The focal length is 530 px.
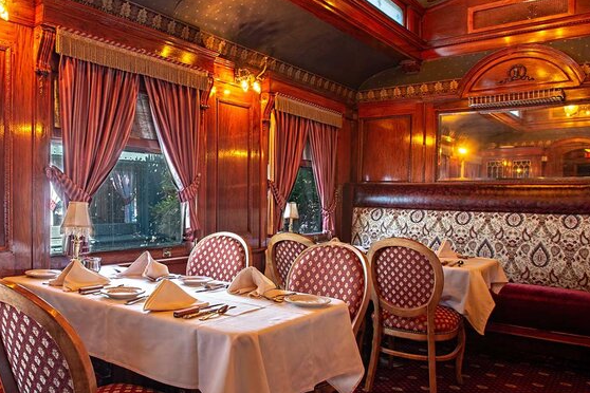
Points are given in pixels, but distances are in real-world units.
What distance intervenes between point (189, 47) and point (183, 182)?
3.73ft

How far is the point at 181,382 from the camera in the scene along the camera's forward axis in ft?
6.70

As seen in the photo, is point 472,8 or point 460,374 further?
point 472,8

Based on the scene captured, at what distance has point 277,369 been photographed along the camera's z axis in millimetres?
2050

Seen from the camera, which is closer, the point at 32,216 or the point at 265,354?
the point at 265,354

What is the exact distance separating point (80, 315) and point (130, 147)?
76.2 inches

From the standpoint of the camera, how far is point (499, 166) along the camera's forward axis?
605cm

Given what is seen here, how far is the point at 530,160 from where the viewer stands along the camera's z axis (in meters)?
5.89

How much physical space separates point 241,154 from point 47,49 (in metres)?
2.16

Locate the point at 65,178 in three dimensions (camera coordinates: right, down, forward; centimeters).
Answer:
(-155, -12, 346)

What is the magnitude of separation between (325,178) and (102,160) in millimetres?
3166

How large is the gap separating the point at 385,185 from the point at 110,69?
377 cm

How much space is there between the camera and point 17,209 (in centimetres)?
324

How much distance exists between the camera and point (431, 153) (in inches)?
251

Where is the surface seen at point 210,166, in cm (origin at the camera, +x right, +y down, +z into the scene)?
(-77, -27, 479)

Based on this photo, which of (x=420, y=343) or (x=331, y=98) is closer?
(x=420, y=343)

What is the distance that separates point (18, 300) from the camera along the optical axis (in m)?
1.42

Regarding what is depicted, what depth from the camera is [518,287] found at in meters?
4.97

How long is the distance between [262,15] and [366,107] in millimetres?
2509

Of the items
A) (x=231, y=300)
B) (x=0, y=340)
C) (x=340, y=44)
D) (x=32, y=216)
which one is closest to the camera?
(x=0, y=340)

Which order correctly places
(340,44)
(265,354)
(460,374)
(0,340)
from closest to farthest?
(0,340), (265,354), (460,374), (340,44)

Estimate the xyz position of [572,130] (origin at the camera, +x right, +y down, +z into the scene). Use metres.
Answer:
(2.79, -0.66, 5.59)

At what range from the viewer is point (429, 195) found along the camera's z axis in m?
6.22
